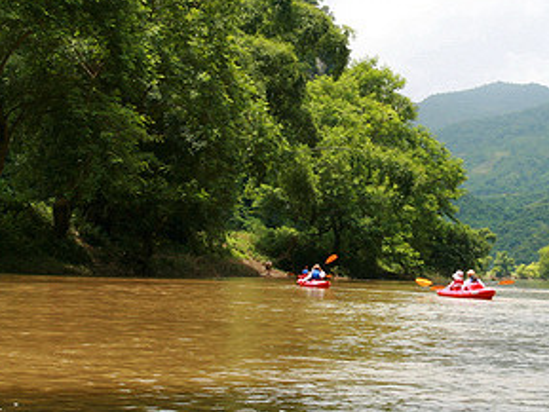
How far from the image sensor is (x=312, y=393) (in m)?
7.34

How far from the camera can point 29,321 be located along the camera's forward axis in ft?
41.3

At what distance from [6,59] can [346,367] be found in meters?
23.4

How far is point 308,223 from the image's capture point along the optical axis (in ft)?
173

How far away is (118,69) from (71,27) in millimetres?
2675

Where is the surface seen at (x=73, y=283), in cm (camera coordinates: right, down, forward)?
(-515, 199, 2516)

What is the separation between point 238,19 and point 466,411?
106ft

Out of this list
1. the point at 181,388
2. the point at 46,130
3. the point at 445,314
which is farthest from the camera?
the point at 46,130

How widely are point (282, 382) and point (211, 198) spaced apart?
96.8 ft

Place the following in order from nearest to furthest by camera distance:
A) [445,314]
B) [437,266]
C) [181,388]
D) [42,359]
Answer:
[181,388] < [42,359] < [445,314] < [437,266]

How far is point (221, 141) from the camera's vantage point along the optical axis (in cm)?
3554

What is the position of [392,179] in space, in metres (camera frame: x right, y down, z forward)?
(7.19, -1.62, 57.14)

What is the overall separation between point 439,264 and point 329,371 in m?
61.4

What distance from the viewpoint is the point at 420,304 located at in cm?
2452

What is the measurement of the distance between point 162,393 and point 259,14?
45.3 metres

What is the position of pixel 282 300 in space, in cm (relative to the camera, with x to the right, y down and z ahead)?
(20, 222, 2245)

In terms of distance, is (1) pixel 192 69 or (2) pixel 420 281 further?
(2) pixel 420 281

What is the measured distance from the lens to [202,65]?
1380 inches

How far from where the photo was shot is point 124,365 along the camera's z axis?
8.53m

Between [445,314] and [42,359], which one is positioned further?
[445,314]

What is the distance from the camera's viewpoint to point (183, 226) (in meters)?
40.6

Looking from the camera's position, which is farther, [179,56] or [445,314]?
[179,56]

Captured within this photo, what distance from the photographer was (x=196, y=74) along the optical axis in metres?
34.2
